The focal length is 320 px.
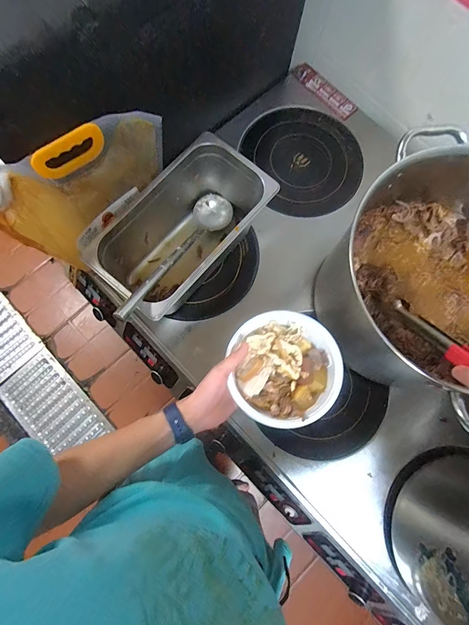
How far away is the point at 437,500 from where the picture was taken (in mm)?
503

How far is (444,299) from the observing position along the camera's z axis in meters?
0.574

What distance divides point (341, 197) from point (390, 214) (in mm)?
175

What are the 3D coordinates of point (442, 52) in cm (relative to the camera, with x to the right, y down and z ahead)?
(39.0, -48.6, 63.2)

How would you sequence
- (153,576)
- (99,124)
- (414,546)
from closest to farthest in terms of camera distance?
(153,576) → (99,124) → (414,546)

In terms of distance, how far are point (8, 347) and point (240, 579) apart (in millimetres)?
1580

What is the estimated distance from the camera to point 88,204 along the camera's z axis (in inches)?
21.47

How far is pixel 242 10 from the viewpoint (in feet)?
1.894

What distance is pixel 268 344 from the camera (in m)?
0.487

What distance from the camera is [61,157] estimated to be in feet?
1.462

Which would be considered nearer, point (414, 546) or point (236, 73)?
point (414, 546)

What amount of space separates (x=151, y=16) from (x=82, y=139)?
0.677 feet

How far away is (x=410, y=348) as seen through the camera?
1.765 ft

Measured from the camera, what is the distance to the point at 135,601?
22.1cm

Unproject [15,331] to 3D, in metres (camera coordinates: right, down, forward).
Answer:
(-1.036, 0.094, 1.504)

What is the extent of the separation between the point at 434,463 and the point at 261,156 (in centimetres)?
71.8

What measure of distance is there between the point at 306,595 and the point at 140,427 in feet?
4.835

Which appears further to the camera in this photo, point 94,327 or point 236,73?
point 94,327

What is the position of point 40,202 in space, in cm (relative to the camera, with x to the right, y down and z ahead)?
(-28.7, -16.1, 47.7)

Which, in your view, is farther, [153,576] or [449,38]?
[449,38]

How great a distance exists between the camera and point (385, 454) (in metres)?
0.742

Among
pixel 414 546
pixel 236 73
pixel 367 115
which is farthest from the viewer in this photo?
pixel 367 115

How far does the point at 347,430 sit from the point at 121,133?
2.123 feet
